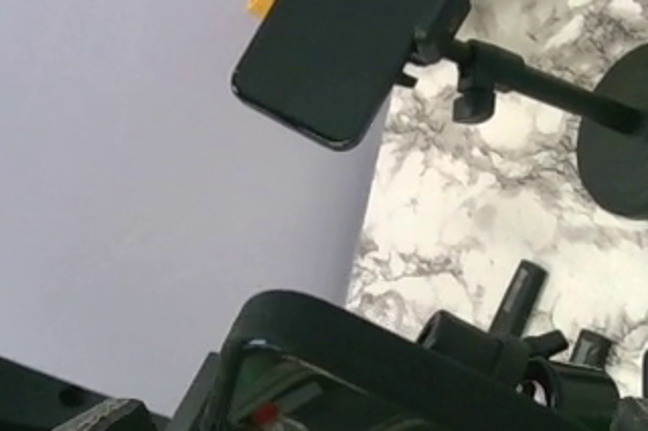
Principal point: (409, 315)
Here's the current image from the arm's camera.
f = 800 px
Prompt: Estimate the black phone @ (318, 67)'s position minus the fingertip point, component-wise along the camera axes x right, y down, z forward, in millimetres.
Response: (-35, -132, 210)

